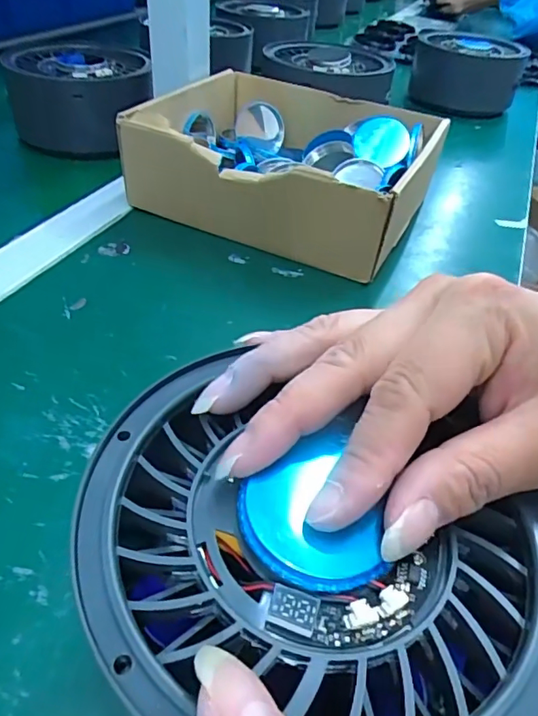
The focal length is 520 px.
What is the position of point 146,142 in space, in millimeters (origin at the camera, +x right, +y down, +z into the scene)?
(-89, -155, 372)

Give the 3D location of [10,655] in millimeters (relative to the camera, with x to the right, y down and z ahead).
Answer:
(-89, 102, 179)

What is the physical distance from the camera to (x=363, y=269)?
354 mm

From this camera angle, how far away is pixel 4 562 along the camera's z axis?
201 millimetres

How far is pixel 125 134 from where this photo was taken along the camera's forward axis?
0.375 meters

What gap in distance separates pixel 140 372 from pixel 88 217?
6.84 inches

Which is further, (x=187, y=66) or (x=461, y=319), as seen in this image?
(x=187, y=66)

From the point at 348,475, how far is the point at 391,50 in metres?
0.982

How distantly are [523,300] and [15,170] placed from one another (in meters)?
0.508

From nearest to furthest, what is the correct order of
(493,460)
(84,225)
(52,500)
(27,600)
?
(493,460) → (27,600) → (52,500) → (84,225)

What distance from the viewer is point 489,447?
147 millimetres

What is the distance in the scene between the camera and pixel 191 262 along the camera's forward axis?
371mm

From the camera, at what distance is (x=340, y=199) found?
0.328m

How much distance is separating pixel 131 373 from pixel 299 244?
0.511 ft

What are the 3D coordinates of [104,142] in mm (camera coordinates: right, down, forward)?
(-151, -198, 473)

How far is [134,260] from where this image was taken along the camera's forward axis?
1.189ft

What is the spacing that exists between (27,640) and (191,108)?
41.2 centimetres

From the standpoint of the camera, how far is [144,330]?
0.308 meters

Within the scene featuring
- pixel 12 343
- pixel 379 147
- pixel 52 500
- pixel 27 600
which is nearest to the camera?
pixel 27 600

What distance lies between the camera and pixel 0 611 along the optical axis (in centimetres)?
18.9

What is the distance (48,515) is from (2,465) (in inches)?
1.42

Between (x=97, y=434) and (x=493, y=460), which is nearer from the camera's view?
(x=493, y=460)

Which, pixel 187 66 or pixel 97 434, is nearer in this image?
pixel 97 434
